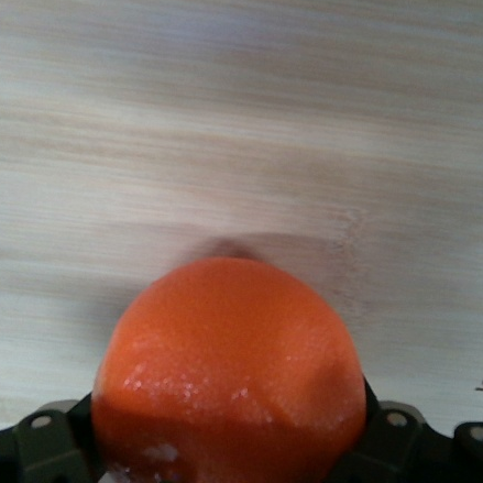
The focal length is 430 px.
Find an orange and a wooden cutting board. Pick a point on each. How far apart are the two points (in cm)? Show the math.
Orange: at (229, 377), depth ≈ 10.4 cm
Wooden cutting board: at (388, 128), depth ≈ 11.9 cm
Gap in the image plane ≈ 7.7 cm
Depth gap = 11.9 − 10.4 = 1.5 cm
Total distance = √(gap in the image plane² + depth gap²) = √(7.7² + 1.5²) = 7.8 cm
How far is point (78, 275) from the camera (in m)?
0.148
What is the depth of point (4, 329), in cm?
16.2
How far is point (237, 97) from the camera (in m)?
0.115
